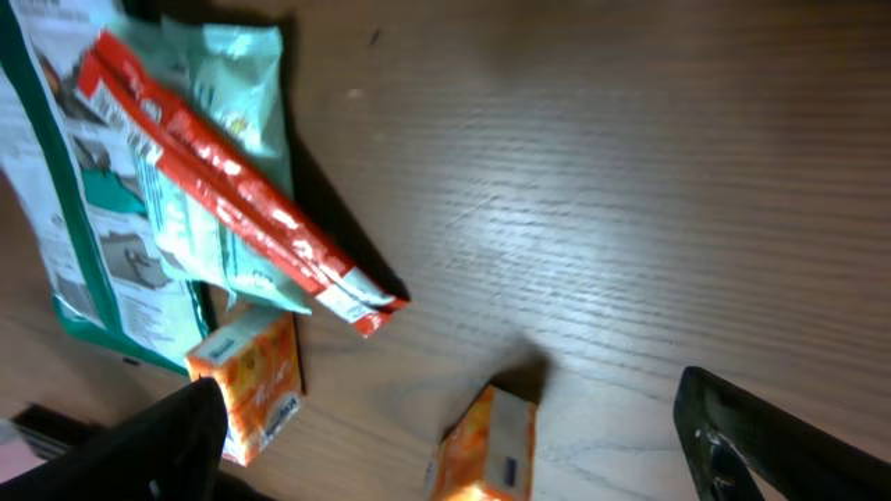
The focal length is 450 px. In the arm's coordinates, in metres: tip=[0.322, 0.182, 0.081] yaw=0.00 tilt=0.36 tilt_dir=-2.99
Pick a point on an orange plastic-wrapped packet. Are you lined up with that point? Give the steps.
Orange plastic-wrapped packet: pixel (481, 465)
Where the gripper would land: (528, 232)
Gap right in the picture ≈ -0.002 m
Gap up in the picture ≈ -0.086 m
Picture right, in the arm's axes = (cos(yaw), sin(yaw)) = (cos(0.00), sin(0.00)) = (1.000, 0.000)
Picture up, in the arm's axes = (-sin(yaw), cos(yaw)) = (0.000, 1.000)
Move = gap right × picture right + gap up × picture up = -0.002 × (1.000, 0.000) + (-0.086) × (0.000, 1.000) = (-0.002, -0.086) m
New position = tip + move = (0.322, 0.182) + (-0.002, -0.086) = (0.320, 0.096) m
Distance to move = √((-0.002)² + (-0.086)²) = 0.086 m
Lined up (within 0.02 m)? 0.086 ≥ 0.02, so no
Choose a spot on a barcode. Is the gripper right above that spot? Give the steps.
Barcode: pixel (103, 102)
Where the gripper would land: (528, 232)
Gap right in the picture ≈ -0.154 m
Gap up in the picture ≈ 0.045 m
Picture right, in the arm's axes = (cos(yaw), sin(yaw)) = (cos(0.00), sin(0.00)) = (1.000, 0.000)
Picture up, in the arm's axes = (-sin(yaw), cos(yaw)) = (0.000, 1.000)
Move = gap right × picture right + gap up × picture up = -0.154 × (1.000, 0.000) + 0.045 × (0.000, 1.000) = (-0.154, 0.045) m
New position = tip + move = (0.322, 0.182) + (-0.154, 0.045) = (0.168, 0.227) m
Distance to move = √((-0.154)² + 0.045²) = 0.160 m
Lined up (within 0.02 m)? 0.160 ≥ 0.02, so no
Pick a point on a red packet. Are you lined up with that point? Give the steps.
Red packet: pixel (181, 145)
Where the gripper would land: (528, 232)
Gap right in the picture ≈ -0.127 m
Gap up in the picture ≈ 0.030 m
Picture right, in the arm's axes = (cos(yaw), sin(yaw)) = (cos(0.00), sin(0.00)) = (1.000, 0.000)
Picture up, in the arm's axes = (-sin(yaw), cos(yaw)) = (0.000, 1.000)
Move = gap right × picture right + gap up × picture up = -0.127 × (1.000, 0.000) + 0.030 × (0.000, 1.000) = (-0.127, 0.030) m
New position = tip + move = (0.322, 0.182) + (-0.127, 0.030) = (0.195, 0.212) m
Distance to move = √((-0.127)² + 0.030²) = 0.130 m
Lined up (within 0.02 m)? 0.130 ≥ 0.02, so no
